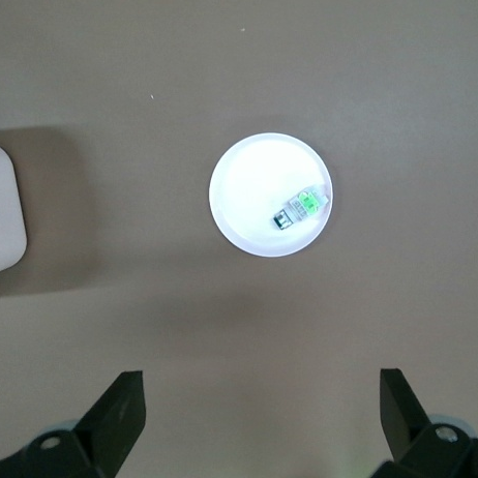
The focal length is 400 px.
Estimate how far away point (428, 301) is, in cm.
63.4
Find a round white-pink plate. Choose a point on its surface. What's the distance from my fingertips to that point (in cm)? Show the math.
Where the fingertips would meet: pixel (262, 377), depth ≈ 16.4 cm
Round white-pink plate: pixel (256, 213), depth ≈ 61.1 cm
Ahead = object depth − fingertip depth = 61.1 − 16.4 = 44.7 cm
Right of the fingertips ≈ -4.0 cm
Down from the fingertips ≈ -8.7 cm
Total distance = √(ahead² + right² + down²) = √(44.7² + (-4.0)² + (-8.7)²) = 45.7 cm
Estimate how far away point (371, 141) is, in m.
0.604
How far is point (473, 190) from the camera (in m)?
0.611
